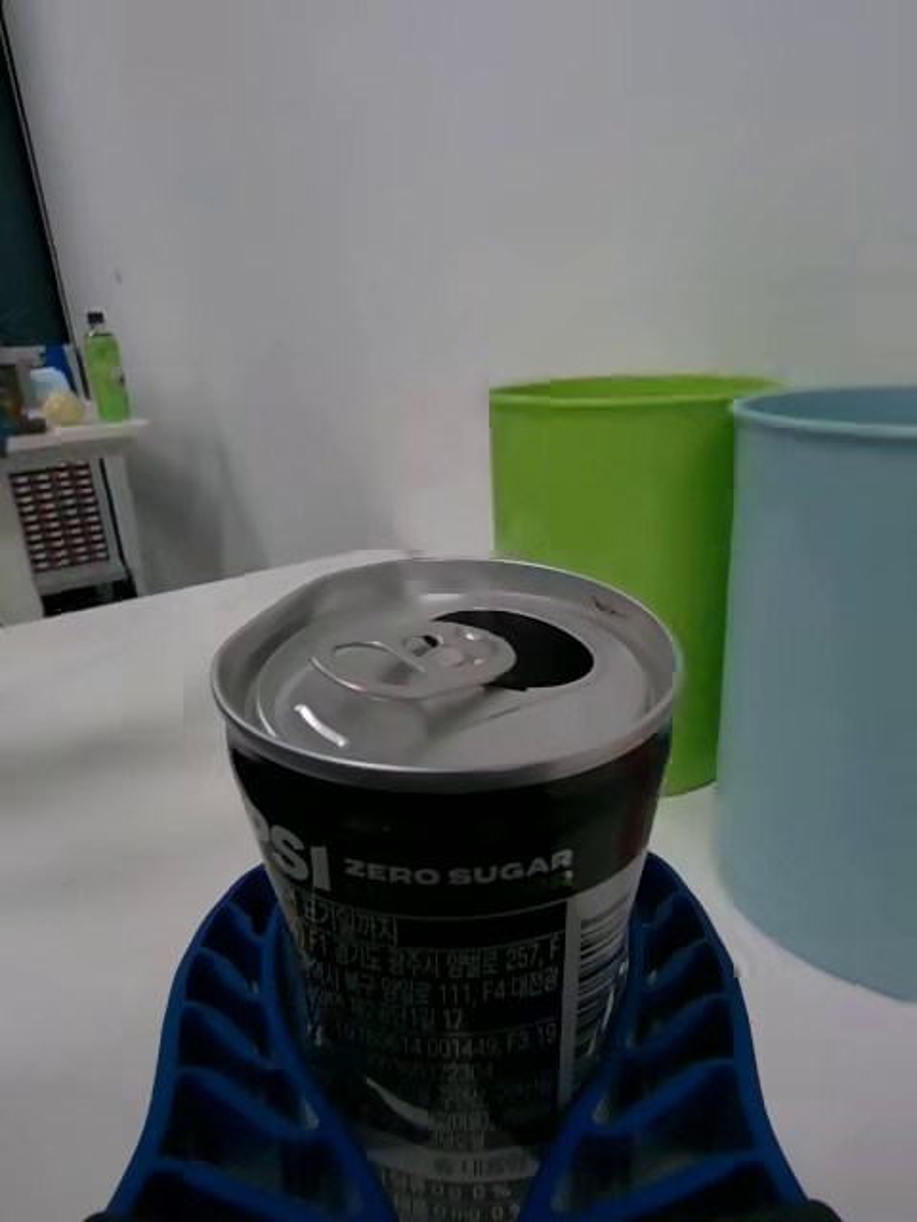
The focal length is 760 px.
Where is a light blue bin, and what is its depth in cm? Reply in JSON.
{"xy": [816, 821], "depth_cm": 29.4}
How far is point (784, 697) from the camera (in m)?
0.293
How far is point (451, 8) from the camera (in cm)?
60.9
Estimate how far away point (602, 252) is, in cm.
53.7
